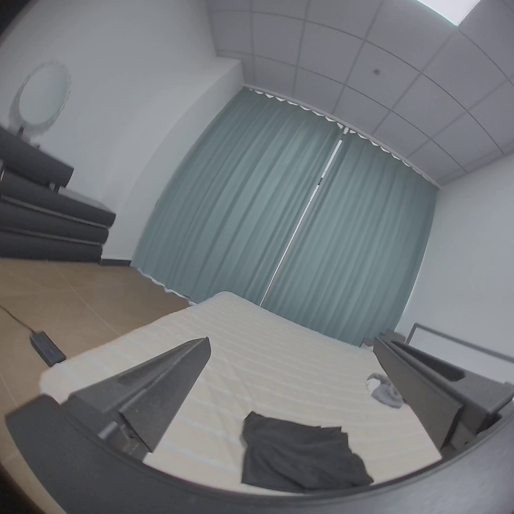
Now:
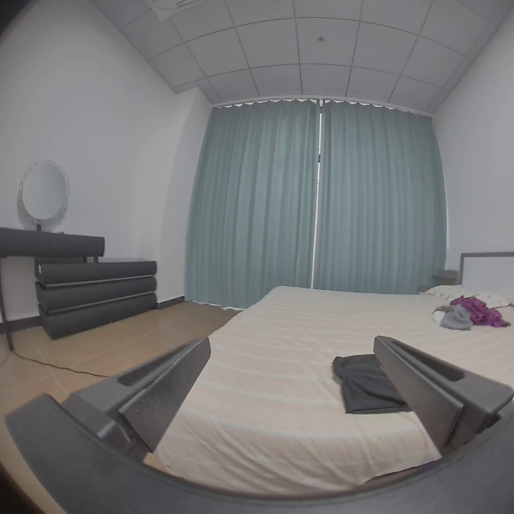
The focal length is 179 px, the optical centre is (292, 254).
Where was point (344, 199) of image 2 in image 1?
[326, 231]
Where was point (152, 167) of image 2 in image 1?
[156, 116]
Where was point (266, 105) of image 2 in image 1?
[294, 108]
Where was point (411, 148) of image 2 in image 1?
[408, 209]
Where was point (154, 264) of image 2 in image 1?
[113, 216]
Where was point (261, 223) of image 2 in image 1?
[236, 220]
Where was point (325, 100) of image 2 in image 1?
[350, 130]
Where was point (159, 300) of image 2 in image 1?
[103, 255]
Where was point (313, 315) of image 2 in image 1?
[247, 343]
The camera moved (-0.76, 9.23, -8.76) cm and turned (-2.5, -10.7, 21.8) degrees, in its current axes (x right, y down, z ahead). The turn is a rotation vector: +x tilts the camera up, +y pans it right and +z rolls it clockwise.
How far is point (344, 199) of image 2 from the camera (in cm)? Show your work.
Same point in image 1: (326, 231)
Lens distortion: small
With the camera's turn undone = (326, 231) rotated by (2.5, 10.7, -21.8) degrees = (348, 204)
Disparity in y = 204 - 199 = 5 px, too small to triangulate
Estimated depth: about 193.8 cm
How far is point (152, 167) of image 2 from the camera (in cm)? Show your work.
Same point in image 1: (156, 116)
Lens distortion: too large to triangulate
Estimated depth: about 169.5 cm
